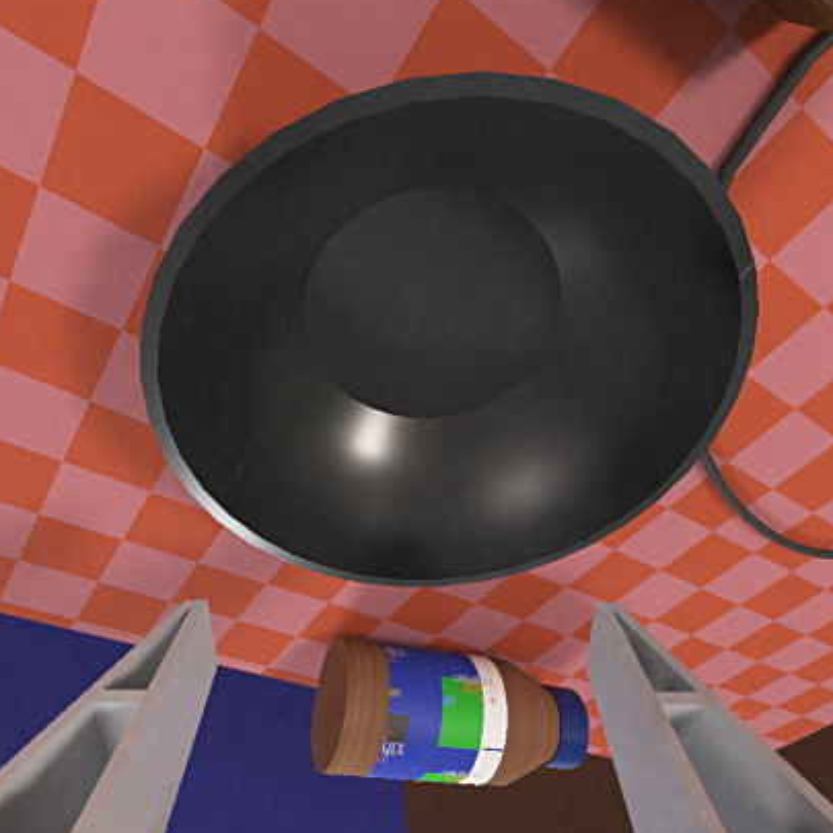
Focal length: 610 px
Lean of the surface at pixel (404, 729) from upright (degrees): 43
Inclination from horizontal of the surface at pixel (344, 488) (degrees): 55
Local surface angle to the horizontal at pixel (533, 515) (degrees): 67
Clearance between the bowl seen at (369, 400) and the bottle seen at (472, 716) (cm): 7
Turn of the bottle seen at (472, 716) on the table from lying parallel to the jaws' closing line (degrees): 21
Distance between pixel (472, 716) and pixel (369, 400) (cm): 13
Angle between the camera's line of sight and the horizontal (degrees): 51
